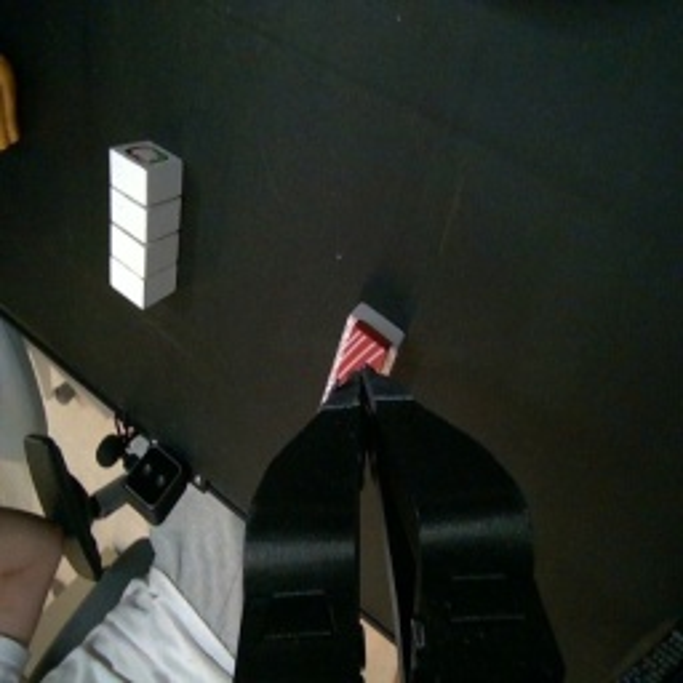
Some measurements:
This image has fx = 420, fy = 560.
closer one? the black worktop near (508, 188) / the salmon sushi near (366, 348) the black worktop
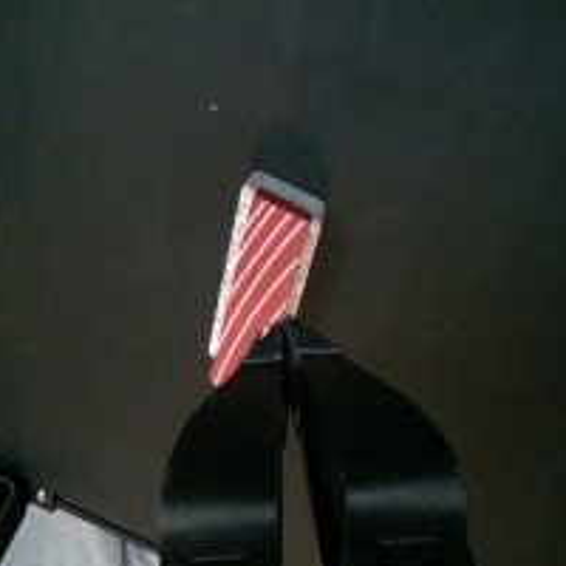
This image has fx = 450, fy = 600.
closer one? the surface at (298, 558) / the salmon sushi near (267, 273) the salmon sushi near (267, 273)
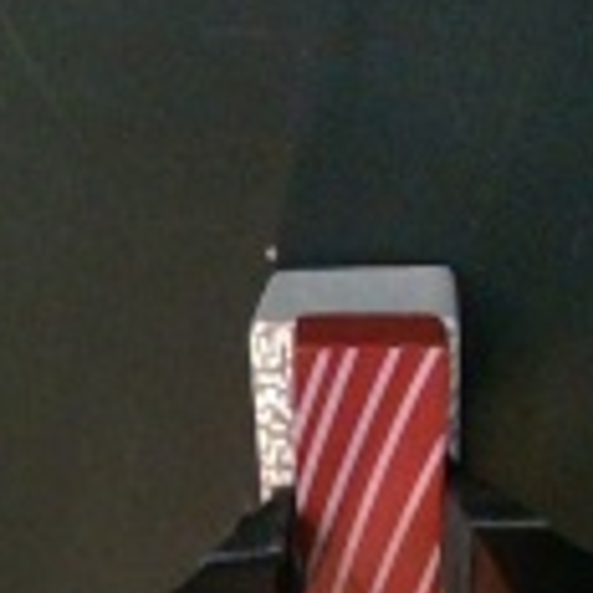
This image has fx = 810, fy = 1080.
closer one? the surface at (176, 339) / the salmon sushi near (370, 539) the salmon sushi near (370, 539)
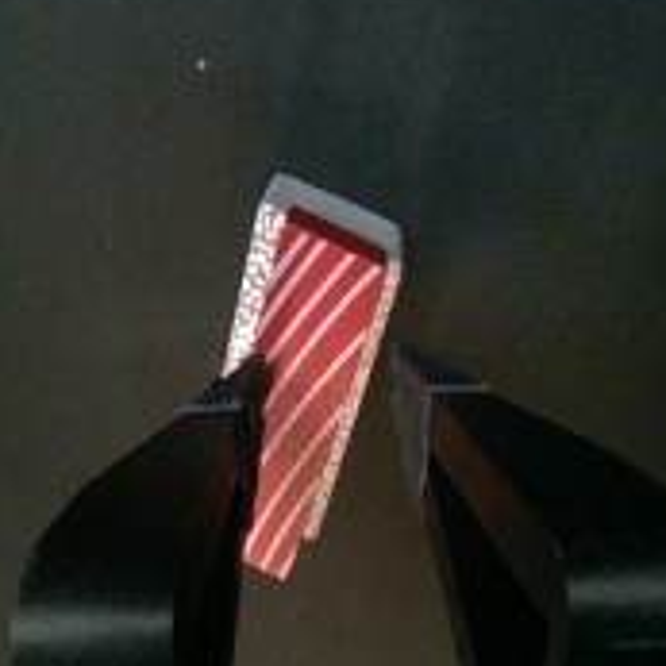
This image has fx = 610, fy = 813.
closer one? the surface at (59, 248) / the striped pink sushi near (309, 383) the striped pink sushi near (309, 383)
